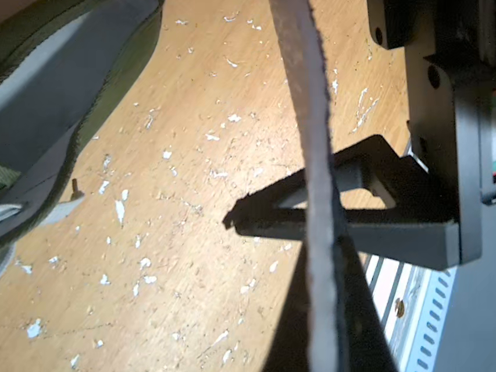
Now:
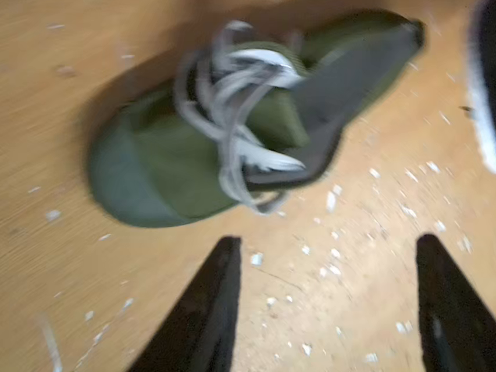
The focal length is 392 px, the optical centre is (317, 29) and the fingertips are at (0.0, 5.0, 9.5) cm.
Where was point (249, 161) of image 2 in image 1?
out of view
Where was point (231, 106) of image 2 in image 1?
out of view
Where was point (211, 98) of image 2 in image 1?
out of view
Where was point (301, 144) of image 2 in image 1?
[6, 181]
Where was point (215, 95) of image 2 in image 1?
out of view
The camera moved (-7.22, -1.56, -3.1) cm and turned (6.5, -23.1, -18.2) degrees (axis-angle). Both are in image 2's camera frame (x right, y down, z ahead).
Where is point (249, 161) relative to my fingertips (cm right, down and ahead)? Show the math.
Match in image 1: out of view, so can't triangulate
Depth ≈ 24.8 cm
Right of the camera ≈ -4.3 cm
Down from the camera ≈ 7.8 cm
From the fingertips = (right, down, depth) − fingertips = (-4.3, 7.8, 24.8) − (0.0, 5.0, 9.5) = (-4.3, 2.8, 15.3) cm
Would closing now pinch that exact spot? no
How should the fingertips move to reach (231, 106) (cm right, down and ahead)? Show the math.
Match in image 1: out of view, so can't triangulate
Depth ≈ 24.1 cm
Right of the camera ≈ -5.3 cm
Down from the camera ≈ 4.4 cm
From the fingertips = (right, down, depth) − fingertips = (-5.3, 4.4, 24.1) − (0.0, 5.0, 9.5) = (-5.3, -0.6, 14.6) cm
Would closing now pinch that exact spot? no
